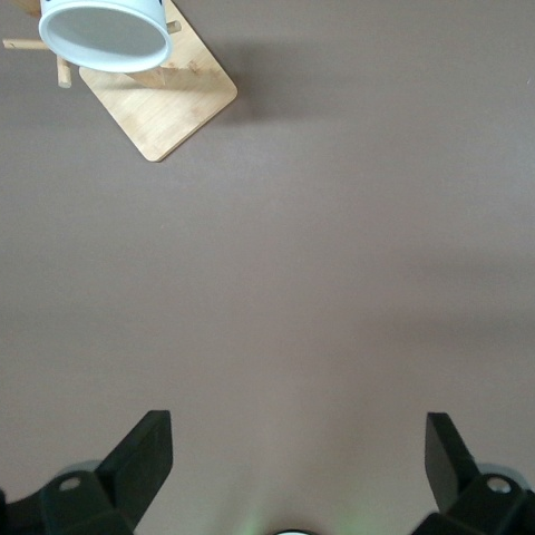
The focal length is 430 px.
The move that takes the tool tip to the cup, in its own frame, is 0.169 m left, 0.240 m up and 0.205 m forward.
